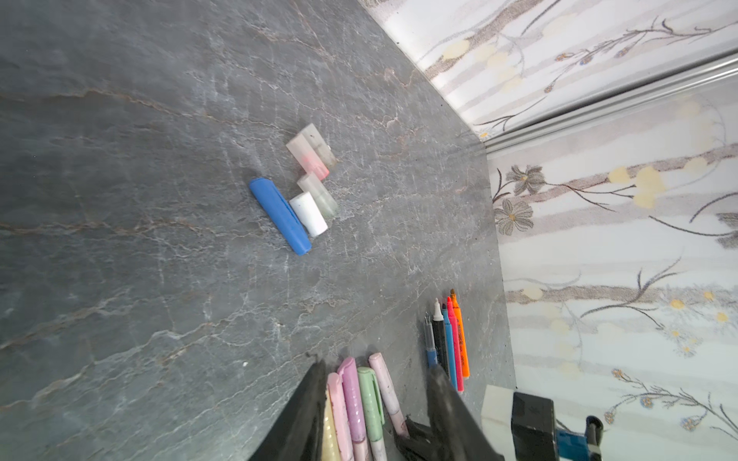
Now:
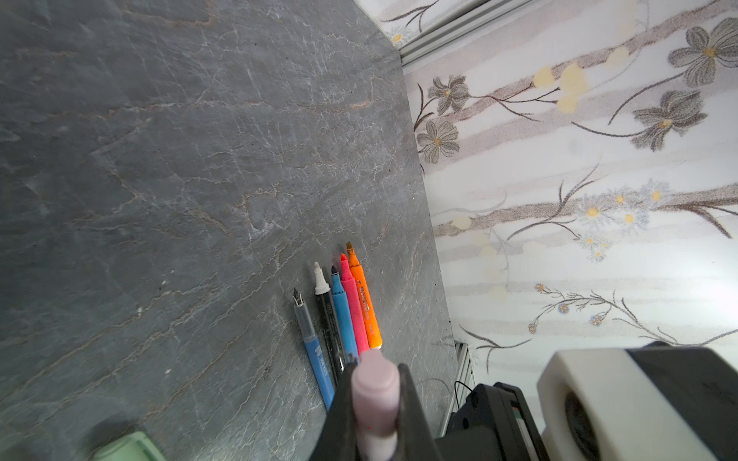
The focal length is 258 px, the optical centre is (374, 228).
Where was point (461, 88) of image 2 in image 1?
[538, 175]
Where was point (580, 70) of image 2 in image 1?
[656, 172]
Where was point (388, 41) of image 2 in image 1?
[476, 136]
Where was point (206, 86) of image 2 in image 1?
[398, 186]
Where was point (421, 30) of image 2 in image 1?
[504, 130]
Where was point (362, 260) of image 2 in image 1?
[459, 304]
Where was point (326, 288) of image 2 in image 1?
[441, 318]
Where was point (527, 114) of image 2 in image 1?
[603, 204]
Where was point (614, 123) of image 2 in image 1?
[695, 221]
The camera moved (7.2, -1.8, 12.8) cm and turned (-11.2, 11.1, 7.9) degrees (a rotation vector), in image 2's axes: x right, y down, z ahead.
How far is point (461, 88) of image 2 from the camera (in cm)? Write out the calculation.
In image 1: (538, 175)
Lens distortion: small, but non-square pixels can throw off triangulation
Depth ≈ 60.9 cm
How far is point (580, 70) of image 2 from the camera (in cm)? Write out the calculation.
In image 1: (656, 172)
Lens distortion: small, but non-square pixels can throw off triangulation
Depth ≈ 50.8 cm
